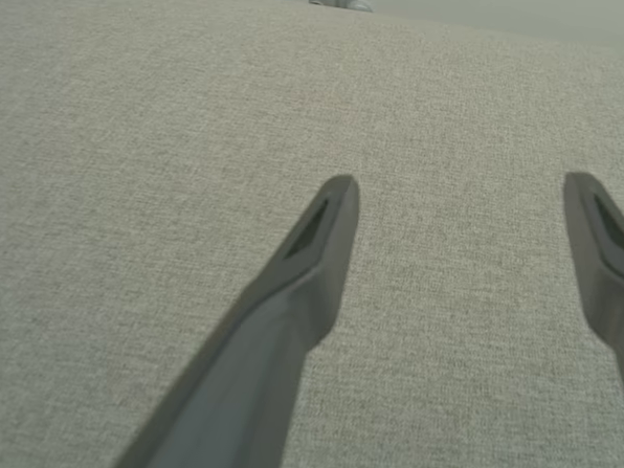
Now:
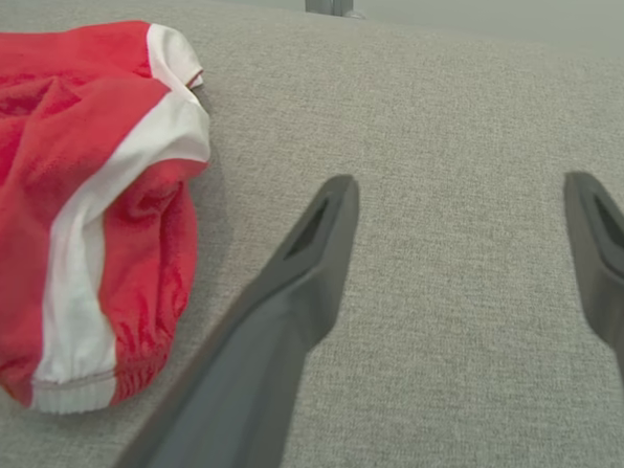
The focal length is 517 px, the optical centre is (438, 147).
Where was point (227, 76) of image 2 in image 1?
[216, 75]
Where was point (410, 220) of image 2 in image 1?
[411, 243]
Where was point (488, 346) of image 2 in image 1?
[494, 394]
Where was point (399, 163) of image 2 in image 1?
[400, 177]
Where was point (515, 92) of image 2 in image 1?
[528, 96]
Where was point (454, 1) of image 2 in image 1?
out of view
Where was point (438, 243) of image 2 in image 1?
[440, 270]
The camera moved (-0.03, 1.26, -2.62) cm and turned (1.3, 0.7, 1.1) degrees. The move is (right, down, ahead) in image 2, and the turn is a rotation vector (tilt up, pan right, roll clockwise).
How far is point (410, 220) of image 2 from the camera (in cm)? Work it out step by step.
Match in image 1: (411, 243)
Lens distortion: small
Corrected for the turn = (411, 243) rotated by (-1.3, -0.7, -1.1) degrees = (406, 256)
Disparity in y = 256 - 220 = 36 px
Pixels from centre = 256 - 147 = 109 px
Depth = (focal length * move down - pixels from centre * move ahead) / disparity = (517 * 1.26 - 109 * (-2.62)) / 36 = (651.42 - (-285.58)) / 36 = 937 / 36 = 26.0 cm
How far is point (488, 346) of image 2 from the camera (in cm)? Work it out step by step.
Match in image 1: (494, 394)
Lens distortion: small
Corrected for the turn = (494, 394) rotated by (-1.3, -0.7, -1.1) degrees = (493, 407)
Disparity in y = 407 - 346 = 61 px
Pixels from centre = 407 - 147 = 260 px
Depth = (focal length * move down - pixels from centre * move ahead) / disparity = (517 * 1.26 - 260 * (-2.62)) / 61 = (651.42 - (-681.2)) / 61 = 1332.62 / 61 = 21.8 cm
